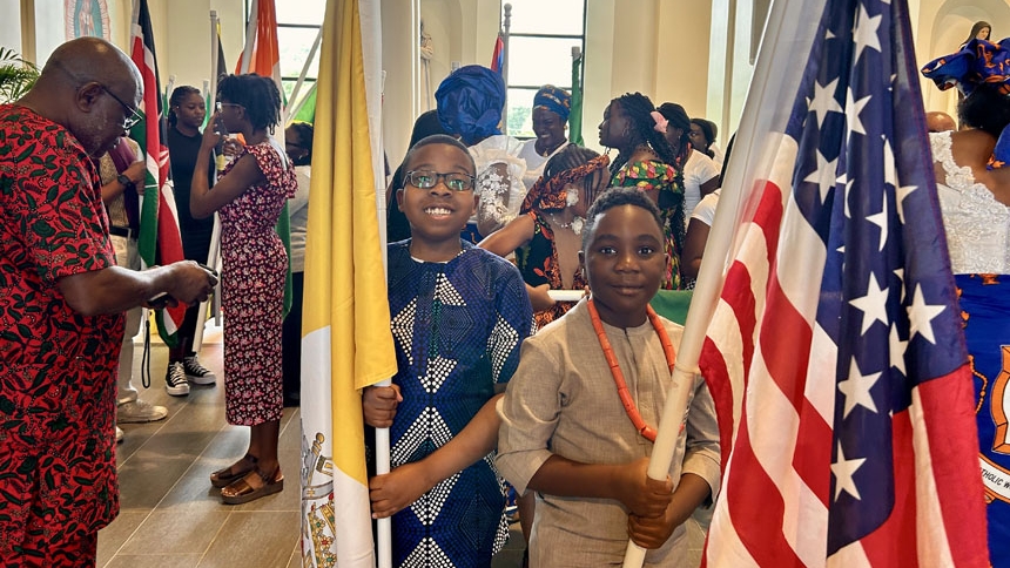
For the brown sandals @ (251, 492), the width is 0.10 metres.
The distance from the woman in floral dress @ (249, 275) to the woman with braided hair @ (650, 168) is 1.51 metres.
When the woman in floral dress @ (249, 275) is compared to the brown sandals @ (251, 492), the one with the greater longest dimension is the woman in floral dress.
